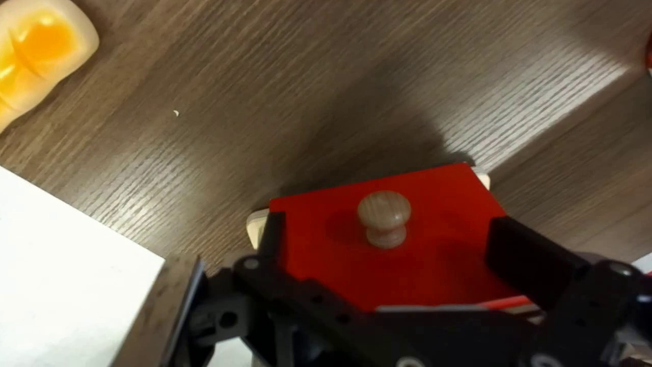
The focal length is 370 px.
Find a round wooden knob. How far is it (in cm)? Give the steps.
Location: (384, 211)
Opposite edges: (384, 190), (384, 248)
Size in pixels = 248 - 190 = 58 px
True size ≈ 2.8 cm
Distance from the camera = focal length · true size / size in pixels = 370 · 2.8 / 58 = 17.9 cm
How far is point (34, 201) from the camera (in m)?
1.069
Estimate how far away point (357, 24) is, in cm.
18.7
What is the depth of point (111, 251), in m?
1.204
